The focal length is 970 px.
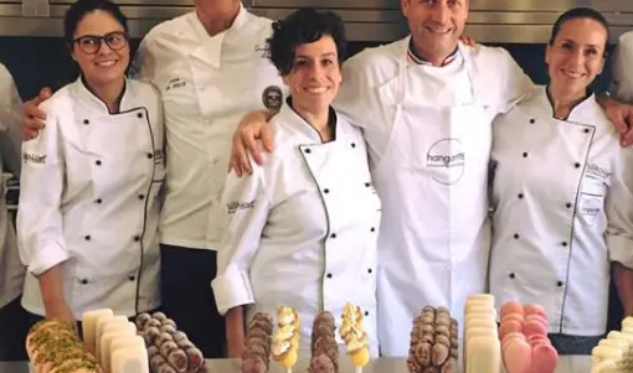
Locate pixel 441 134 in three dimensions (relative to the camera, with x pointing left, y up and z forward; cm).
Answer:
(-27, 11, 206)

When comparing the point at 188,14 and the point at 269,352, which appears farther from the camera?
the point at 188,14

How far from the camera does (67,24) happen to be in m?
2.08

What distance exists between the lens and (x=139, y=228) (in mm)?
2185

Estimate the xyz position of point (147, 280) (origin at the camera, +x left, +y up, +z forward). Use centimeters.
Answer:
(38, -22, 224)

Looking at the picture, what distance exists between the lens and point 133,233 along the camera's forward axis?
85.7 inches

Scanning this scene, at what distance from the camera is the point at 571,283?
6.89ft

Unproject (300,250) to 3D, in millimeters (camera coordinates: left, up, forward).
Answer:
(30, -129, 1934)

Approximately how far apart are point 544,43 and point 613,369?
166 centimetres

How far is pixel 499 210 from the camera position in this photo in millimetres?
2140

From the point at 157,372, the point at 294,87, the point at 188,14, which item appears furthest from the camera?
the point at 188,14

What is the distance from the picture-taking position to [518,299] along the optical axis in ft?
7.03

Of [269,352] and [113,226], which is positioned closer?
[269,352]

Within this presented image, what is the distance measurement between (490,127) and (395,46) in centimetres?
28

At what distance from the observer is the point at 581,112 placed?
2.07 metres

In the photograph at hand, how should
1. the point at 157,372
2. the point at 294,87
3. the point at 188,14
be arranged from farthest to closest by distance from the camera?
the point at 188,14 > the point at 294,87 > the point at 157,372

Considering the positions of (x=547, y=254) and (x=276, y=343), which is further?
(x=547, y=254)

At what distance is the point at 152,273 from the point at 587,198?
100 cm

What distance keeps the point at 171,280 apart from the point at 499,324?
1033 mm

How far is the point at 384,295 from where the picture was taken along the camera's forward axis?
2.15 m

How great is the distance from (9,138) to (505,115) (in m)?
1.11

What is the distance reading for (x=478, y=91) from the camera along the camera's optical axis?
2124mm

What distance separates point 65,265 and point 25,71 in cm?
106
